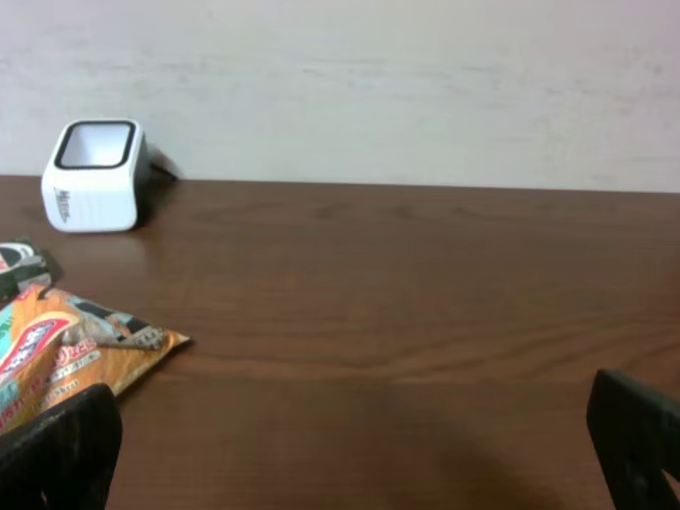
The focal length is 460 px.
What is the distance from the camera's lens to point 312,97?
1.779 feet

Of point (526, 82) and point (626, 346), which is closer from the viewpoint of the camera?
point (626, 346)

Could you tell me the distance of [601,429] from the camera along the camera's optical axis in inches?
3.54

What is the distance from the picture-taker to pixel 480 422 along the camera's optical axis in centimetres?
28.7

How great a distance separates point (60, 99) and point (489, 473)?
0.595 m

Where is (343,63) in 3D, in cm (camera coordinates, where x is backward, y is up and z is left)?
(-52.4, 22.0, -0.4)

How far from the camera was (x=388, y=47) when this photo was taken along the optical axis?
0.514m

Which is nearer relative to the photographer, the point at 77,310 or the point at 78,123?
the point at 77,310

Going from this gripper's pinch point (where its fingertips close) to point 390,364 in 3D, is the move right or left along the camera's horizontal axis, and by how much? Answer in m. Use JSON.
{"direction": "right", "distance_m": 0.035}

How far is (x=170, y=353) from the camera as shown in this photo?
1.090 feet

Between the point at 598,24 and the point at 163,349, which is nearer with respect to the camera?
the point at 163,349

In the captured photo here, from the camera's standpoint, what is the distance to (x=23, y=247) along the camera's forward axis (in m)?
0.403

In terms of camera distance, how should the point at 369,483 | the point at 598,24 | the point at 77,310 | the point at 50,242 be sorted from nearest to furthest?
1. the point at 369,483
2. the point at 77,310
3. the point at 50,242
4. the point at 598,24

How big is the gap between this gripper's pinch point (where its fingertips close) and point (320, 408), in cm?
20.9

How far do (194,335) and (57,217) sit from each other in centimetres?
22.6

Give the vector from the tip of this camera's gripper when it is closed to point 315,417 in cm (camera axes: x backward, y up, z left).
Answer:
(-19.4, -6.7, 1.6)

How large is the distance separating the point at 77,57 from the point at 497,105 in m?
0.492

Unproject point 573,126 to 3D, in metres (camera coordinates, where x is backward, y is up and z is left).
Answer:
(-0.556, 0.157, -0.285)

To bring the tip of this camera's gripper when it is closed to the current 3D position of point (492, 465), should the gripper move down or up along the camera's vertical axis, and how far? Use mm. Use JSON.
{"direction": "down", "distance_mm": 86}

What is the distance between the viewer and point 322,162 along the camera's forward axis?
22.96 inches

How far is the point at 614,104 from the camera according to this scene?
0.542m

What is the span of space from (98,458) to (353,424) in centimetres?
21.6

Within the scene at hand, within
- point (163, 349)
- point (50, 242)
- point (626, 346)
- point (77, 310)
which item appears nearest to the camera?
point (77, 310)

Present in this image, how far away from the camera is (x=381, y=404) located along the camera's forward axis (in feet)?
0.975

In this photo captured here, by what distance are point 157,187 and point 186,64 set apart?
151mm

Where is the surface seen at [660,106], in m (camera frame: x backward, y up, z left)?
(-0.543, 0.178, -0.386)

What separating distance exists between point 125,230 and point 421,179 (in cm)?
35.5
